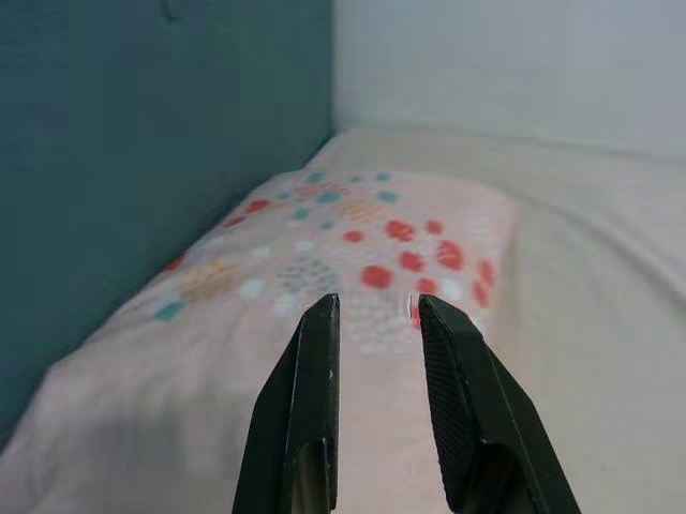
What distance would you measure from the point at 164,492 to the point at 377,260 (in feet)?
0.823

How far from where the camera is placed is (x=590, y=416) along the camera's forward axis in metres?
0.422

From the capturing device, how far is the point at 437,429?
0.090 m

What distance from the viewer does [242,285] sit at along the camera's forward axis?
389mm

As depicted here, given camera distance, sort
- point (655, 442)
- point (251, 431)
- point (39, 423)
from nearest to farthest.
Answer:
point (251, 431) < point (39, 423) < point (655, 442)

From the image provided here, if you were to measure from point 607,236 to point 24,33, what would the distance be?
27.01 inches

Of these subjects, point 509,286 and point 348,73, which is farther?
point 348,73

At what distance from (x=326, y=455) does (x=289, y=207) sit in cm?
44.2

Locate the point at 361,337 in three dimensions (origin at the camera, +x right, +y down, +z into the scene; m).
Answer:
(0.019, 0.068, 0.350)

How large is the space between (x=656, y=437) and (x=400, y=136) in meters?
0.627

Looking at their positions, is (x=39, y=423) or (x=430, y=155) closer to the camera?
(x=39, y=423)

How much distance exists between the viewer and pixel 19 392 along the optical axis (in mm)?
335

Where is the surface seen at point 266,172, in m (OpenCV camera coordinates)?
(-0.107, -0.118, 0.645)

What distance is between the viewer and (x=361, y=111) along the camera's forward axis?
0.878 meters

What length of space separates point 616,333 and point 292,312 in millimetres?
383

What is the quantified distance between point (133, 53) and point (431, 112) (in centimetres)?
60.5

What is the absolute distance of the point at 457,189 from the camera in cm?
55.8

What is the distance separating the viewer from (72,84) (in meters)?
0.320

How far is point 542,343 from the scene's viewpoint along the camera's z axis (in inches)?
19.16

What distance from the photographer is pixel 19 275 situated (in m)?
0.315

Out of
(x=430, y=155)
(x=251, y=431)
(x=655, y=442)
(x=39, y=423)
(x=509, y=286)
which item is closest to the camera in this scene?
(x=251, y=431)

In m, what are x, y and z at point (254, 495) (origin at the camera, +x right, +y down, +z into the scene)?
(-0.012, 0.035, 0.062)

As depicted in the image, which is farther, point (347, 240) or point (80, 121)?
point (347, 240)
